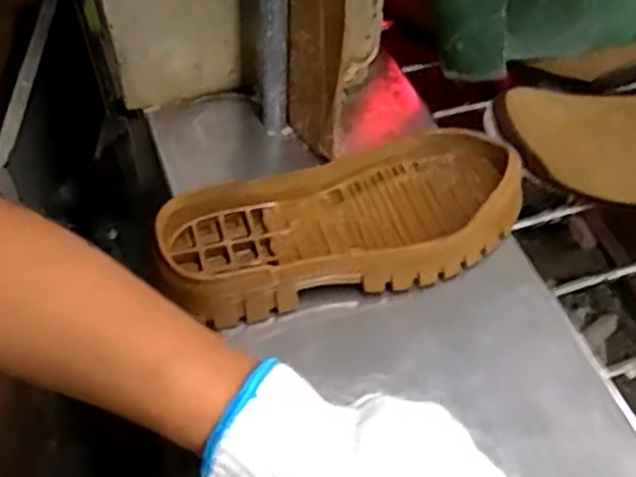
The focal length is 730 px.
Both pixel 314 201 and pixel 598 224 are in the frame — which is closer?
pixel 314 201

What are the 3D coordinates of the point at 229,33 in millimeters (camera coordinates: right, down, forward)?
(-74, -173, 607)

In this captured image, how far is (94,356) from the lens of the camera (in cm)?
33.3

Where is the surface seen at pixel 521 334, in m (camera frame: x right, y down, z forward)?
(0.143, 0.067, 0.520)

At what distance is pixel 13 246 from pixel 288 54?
11.63 inches

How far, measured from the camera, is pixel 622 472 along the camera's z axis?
0.464 m

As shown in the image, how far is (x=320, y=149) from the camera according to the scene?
1.955ft

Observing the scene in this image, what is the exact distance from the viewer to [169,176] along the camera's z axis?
63.1 centimetres

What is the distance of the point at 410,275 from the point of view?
0.524 m

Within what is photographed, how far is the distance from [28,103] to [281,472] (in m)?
0.685

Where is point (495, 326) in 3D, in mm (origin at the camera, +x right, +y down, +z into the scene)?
(125, 61, 523)

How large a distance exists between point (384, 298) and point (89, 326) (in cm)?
25.5

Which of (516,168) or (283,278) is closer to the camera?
(283,278)

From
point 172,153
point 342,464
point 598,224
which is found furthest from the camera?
point 598,224

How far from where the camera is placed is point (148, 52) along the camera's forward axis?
1.927ft

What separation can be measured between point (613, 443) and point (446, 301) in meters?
0.140

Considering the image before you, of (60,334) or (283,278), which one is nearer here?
(60,334)

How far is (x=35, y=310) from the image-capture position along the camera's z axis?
332mm

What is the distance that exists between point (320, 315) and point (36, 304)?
246mm

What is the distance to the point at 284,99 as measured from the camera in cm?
60.2

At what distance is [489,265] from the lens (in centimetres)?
55.4

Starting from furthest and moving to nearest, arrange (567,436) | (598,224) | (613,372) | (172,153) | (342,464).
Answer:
(598,224), (172,153), (613,372), (567,436), (342,464)

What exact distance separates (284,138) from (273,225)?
11.4 centimetres
